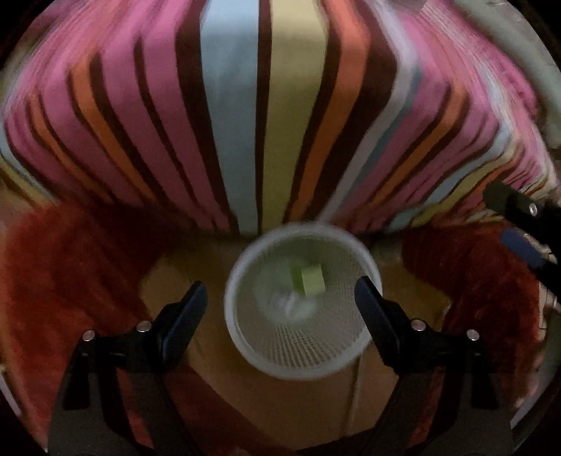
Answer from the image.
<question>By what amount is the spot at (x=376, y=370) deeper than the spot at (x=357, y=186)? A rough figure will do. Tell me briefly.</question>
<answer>By about 28 centimetres.</answer>
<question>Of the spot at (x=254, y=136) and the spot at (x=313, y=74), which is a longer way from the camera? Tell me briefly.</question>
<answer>The spot at (x=254, y=136) lies farther out.</answer>
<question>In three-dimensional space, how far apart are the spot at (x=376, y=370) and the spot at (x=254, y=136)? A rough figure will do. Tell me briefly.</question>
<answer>Estimated: 68 centimetres.</answer>
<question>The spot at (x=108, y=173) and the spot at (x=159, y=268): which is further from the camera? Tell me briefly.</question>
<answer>The spot at (x=159, y=268), I'd say.</answer>
